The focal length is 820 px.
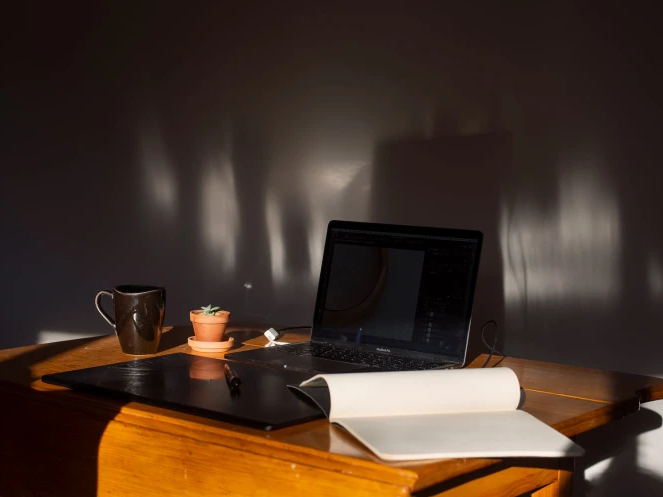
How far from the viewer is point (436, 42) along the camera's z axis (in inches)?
90.6

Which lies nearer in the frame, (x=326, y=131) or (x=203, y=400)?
(x=203, y=400)

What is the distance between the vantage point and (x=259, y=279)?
8.89 ft

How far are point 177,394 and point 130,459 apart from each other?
12 cm

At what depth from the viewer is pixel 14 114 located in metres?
3.04

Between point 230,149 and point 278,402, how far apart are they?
1622 mm

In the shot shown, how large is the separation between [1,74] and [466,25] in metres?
1.80

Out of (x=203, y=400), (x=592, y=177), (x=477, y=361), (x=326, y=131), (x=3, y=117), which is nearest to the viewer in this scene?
(x=203, y=400)

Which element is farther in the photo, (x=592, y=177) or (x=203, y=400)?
(x=592, y=177)

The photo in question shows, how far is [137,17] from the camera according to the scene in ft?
9.47

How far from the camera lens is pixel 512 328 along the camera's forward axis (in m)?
2.19

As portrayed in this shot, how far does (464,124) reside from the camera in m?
2.25

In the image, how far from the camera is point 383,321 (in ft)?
5.67

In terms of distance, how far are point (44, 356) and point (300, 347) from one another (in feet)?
1.73

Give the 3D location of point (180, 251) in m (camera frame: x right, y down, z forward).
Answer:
(-0.53, 0.01, 2.85)

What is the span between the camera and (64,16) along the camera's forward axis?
299 cm

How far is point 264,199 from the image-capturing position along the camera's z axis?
2690 millimetres

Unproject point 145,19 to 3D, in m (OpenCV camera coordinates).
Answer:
(-0.65, -0.81, 2.87)

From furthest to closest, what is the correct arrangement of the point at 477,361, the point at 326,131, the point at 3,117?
the point at 3,117 → the point at 326,131 → the point at 477,361

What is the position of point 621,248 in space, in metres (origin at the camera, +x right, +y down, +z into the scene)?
(0.70, 0.00, 2.02)

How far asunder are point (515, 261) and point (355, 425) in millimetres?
1182

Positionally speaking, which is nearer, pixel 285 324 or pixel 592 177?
pixel 592 177

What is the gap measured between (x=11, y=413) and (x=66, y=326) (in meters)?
1.70
